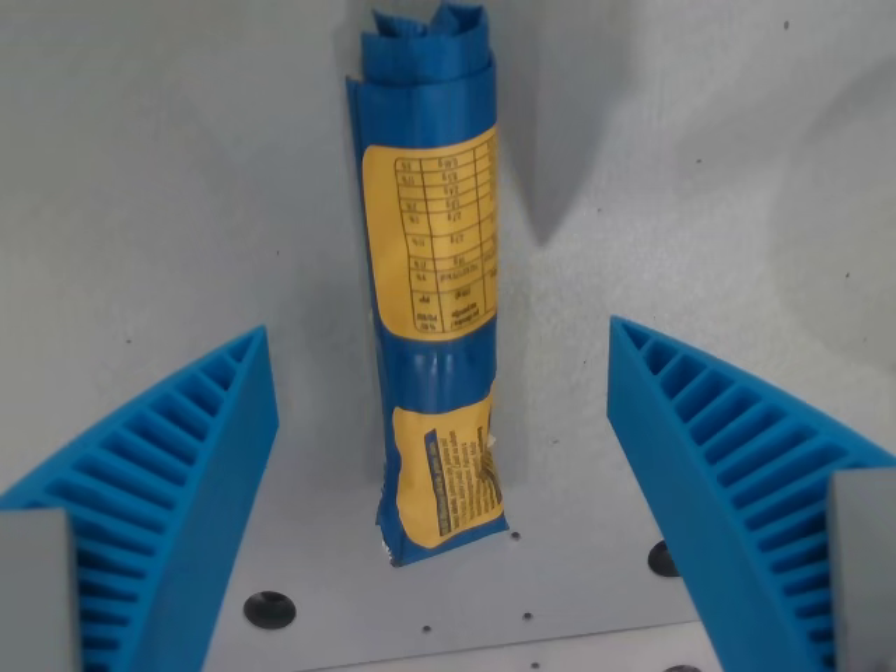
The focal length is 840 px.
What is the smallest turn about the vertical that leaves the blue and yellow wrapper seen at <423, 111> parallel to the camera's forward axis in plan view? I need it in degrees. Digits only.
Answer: 1
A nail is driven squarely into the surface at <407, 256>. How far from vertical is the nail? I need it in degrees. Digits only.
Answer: 22
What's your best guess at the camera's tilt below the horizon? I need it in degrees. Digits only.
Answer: 62
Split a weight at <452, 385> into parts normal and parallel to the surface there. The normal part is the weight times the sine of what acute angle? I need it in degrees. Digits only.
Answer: 79
